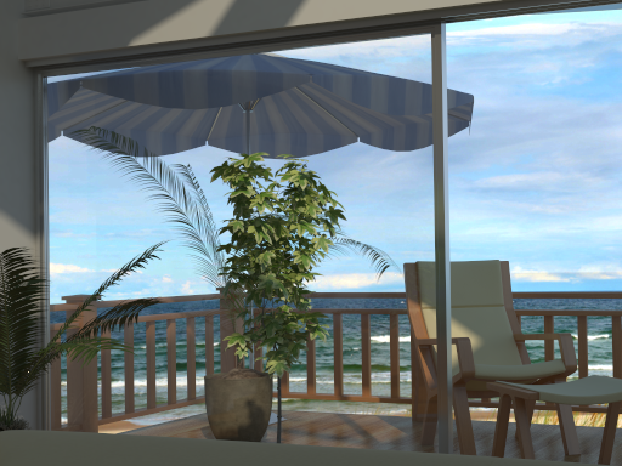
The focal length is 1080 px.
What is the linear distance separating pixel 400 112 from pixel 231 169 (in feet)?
3.12

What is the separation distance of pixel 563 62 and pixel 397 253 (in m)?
6.61

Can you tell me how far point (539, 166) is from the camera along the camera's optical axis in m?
10.5

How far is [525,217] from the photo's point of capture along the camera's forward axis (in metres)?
10.6

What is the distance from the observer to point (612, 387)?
470cm

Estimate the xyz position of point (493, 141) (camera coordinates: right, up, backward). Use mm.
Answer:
(1819, 913, -10619)

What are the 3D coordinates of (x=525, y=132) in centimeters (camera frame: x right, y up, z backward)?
(213, 100, -1056)

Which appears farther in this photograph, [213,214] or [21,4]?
[21,4]

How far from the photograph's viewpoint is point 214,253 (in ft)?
16.3

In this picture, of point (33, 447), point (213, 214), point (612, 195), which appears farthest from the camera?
point (612, 195)

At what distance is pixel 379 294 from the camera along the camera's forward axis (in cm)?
454

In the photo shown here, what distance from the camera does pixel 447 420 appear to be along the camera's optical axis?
14.3 ft

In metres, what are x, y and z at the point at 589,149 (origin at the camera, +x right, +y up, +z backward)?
(2.74, 0.82, -10.41)

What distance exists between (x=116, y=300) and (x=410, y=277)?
1.55 metres

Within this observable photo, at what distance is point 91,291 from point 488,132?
6.16m

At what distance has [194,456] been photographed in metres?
2.05

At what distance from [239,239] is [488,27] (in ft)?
23.0

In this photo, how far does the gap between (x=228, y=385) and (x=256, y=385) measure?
0.15 metres

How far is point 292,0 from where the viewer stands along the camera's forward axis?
4628 millimetres

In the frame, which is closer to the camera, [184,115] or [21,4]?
[184,115]

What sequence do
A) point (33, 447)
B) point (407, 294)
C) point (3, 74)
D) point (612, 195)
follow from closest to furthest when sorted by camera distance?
point (33, 447) → point (407, 294) → point (3, 74) → point (612, 195)

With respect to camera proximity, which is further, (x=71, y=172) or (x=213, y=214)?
(x=71, y=172)

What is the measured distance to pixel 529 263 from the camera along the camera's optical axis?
10.5 metres
